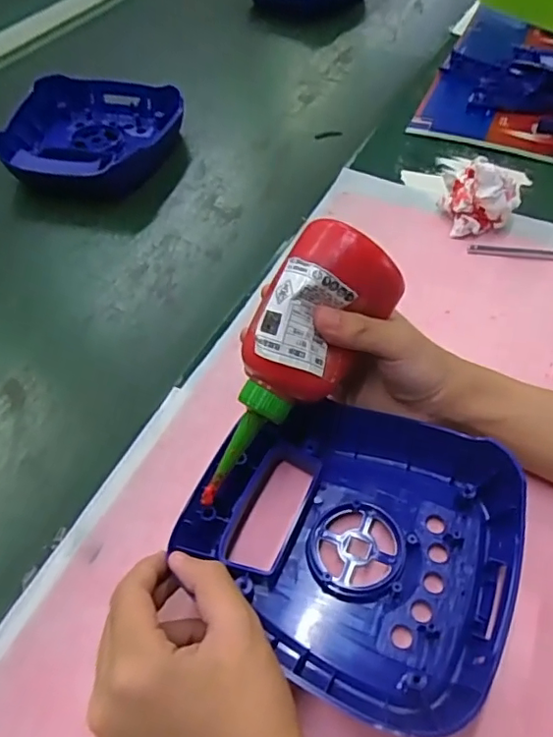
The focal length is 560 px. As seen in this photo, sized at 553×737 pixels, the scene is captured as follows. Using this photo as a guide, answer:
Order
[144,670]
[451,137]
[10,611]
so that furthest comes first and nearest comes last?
1. [451,137]
2. [10,611]
3. [144,670]

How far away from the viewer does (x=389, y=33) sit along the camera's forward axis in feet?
2.731

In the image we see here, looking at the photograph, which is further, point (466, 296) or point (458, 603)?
point (466, 296)

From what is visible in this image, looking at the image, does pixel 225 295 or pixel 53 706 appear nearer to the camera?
pixel 53 706

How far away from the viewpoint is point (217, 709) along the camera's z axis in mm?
223

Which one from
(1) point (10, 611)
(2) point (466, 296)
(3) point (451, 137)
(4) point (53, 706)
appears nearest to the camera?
(4) point (53, 706)

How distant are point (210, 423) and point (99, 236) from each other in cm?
25.0

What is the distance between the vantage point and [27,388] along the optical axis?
0.432 metres

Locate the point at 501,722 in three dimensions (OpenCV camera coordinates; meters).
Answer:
(0.115, 0.182, 0.270)

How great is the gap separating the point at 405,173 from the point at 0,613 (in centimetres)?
52.6

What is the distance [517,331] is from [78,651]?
384 mm

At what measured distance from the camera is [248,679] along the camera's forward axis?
0.237 m

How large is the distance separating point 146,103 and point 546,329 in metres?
0.505

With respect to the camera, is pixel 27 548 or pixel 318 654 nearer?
pixel 318 654

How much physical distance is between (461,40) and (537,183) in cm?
33.6

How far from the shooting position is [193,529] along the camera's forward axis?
1.030 ft

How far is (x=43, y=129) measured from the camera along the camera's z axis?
64.7cm

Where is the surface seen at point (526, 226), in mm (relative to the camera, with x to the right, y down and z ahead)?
(243, -136, 537)

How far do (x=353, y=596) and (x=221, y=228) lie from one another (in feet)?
1.211

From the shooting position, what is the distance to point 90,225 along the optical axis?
0.569m

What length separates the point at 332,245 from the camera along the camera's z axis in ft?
0.979

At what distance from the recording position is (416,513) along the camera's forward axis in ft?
1.119

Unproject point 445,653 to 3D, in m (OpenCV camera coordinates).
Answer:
(0.090, 0.152, 0.284)
